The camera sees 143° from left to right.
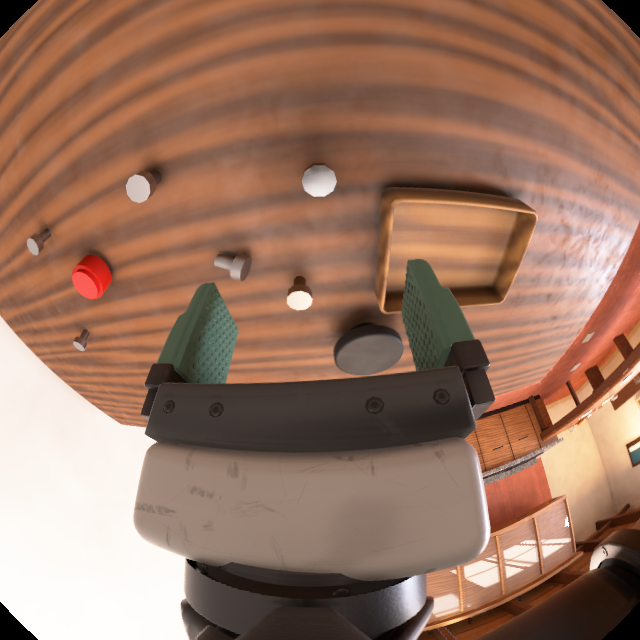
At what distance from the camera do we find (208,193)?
0.198m

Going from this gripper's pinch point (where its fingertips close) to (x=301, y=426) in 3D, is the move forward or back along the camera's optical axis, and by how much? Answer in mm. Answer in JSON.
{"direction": "back", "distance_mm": 71}

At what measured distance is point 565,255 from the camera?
250 mm

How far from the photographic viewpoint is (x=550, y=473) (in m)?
2.787

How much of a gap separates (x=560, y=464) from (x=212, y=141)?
242.79 inches

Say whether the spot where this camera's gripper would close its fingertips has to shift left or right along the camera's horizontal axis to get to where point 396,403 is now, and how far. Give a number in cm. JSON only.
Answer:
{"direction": "right", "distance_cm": 2.3}

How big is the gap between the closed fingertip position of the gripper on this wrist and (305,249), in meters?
0.133

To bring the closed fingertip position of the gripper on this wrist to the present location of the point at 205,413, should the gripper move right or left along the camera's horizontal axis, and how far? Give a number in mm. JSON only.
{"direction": "left", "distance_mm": 29}

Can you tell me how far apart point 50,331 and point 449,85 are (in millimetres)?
705

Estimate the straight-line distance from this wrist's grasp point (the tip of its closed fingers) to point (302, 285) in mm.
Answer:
125

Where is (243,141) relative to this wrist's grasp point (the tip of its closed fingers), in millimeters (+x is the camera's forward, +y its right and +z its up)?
(37, -58, 134)

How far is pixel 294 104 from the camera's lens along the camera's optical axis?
0.489ft

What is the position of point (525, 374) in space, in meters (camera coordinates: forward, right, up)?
(0.511, 0.537, -0.142)

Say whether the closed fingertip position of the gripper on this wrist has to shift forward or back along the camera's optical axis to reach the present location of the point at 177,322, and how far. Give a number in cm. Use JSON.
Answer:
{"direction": "back", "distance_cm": 2.7}

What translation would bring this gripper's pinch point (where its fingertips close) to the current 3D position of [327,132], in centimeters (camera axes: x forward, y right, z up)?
(3.7, 1.0, 13.9)

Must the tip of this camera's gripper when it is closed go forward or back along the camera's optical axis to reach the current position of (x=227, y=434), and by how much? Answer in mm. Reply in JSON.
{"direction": "back", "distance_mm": 71}

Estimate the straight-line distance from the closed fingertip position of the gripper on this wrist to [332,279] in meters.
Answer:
0.153

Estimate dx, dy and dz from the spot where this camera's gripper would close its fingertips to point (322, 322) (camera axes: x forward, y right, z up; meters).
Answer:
(0.197, 0.007, -0.014)

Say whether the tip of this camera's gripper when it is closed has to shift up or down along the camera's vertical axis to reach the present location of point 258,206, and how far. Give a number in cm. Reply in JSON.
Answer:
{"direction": "up", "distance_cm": 9.2}

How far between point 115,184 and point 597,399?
3726 millimetres
